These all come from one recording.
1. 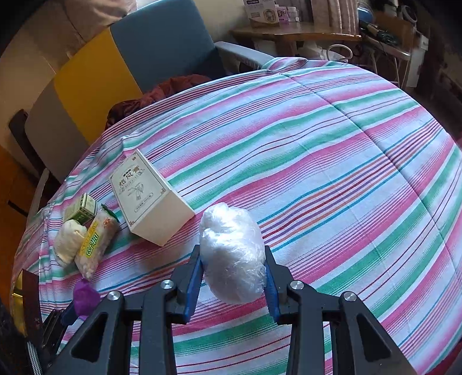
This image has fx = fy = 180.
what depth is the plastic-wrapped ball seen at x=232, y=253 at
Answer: Maybe 0.095m.
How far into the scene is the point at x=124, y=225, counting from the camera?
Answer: That's 0.200m.
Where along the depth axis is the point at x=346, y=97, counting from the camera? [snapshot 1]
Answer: Estimated at 0.229m.
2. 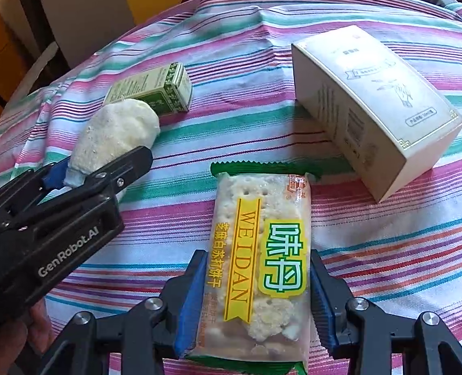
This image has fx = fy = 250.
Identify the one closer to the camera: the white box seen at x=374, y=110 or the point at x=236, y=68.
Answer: The white box seen at x=374, y=110 is closest.
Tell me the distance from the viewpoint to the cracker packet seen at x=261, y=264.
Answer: It's 0.104m away.
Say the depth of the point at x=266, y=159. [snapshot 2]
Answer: Around 0.154m.
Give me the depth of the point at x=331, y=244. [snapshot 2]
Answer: It's 0.120m away.
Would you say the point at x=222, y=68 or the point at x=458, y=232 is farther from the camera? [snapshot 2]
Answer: The point at x=222, y=68, by depth.
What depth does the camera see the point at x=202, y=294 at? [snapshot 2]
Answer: Roughly 0.101m from the viewpoint.
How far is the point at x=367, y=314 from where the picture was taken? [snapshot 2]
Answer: Maybe 0.066m.
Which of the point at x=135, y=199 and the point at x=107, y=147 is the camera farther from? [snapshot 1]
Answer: The point at x=107, y=147 is the farther one.
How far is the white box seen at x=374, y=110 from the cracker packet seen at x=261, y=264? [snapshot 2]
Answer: roughly 0.085m
